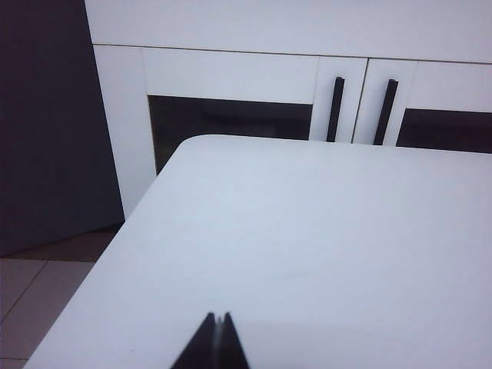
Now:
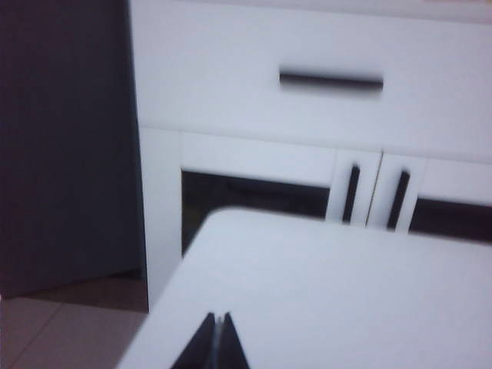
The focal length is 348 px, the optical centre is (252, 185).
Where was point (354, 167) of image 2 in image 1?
[338, 77]
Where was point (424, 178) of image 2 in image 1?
[413, 86]
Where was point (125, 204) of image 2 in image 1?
[100, 155]
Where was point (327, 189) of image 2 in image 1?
[310, 105]
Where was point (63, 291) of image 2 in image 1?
[46, 249]
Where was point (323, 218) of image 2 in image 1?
[306, 140]
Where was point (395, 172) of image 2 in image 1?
[382, 81]
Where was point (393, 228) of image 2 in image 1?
[380, 145]
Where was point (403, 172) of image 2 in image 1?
[391, 80]
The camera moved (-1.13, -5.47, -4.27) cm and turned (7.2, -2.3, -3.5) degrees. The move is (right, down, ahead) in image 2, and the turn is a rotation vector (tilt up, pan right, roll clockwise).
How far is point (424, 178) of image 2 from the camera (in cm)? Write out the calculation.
Match in image 1: (413, 86)
Lens distortion: small
Without the rotation = (413, 86) rotated by (-7.2, 2.3, 3.5) degrees = (430, 141)
Parallax in y = 141 - 178 = -37 px
Pixels from centre = 141 - 185 = -44 px
Depth = (focal length · move down - pixels from centre · move ahead) / parallax = (348 · (-5.47) - (-44) · (-4.27)) / (-37) = (-1903.56 - 187.88) / (-37) = -2091.44 / (-37) = 56.5 cm
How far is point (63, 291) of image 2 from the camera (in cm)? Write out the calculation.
Match in image 1: (46, 249)
Lens distortion: small
Without the rotation = (46, 249) rotated by (-7.2, 2.3, 3.5) degrees = (54, 281)
Parallax in y = 281 - 291 = -10 px
Pixels from centre = 281 - 185 = 96 px
Depth = (focal length · move down - pixels from centre · move ahead) / parallax = (348 · (-5.47) - 96 · (-4.27)) / (-10) = (-1903.56 - (-409.92)) / (-10) = -1493.64 / (-10) = 149.4 cm
